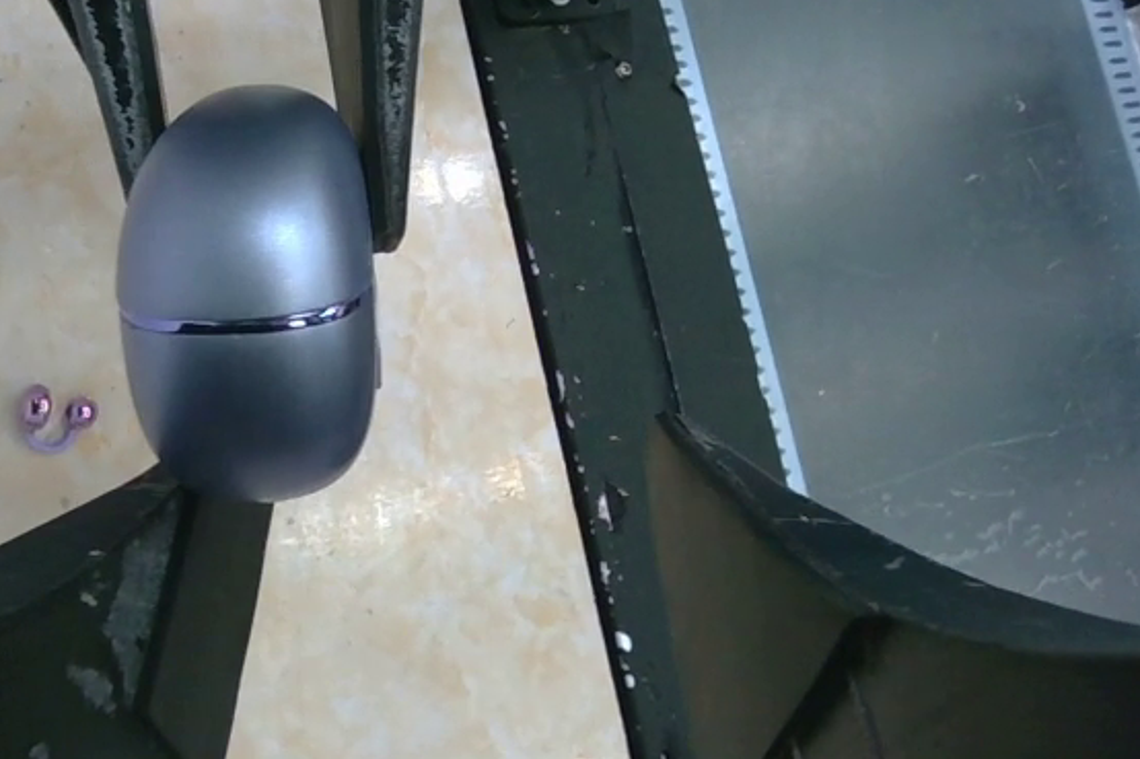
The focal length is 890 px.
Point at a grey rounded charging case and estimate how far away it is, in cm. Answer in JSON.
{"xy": [250, 235], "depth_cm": 8.7}
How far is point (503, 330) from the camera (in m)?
0.435
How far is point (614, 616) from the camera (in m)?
0.426
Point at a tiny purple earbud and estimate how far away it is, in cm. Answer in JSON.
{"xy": [38, 400], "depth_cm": 35.2}
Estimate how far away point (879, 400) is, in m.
0.500
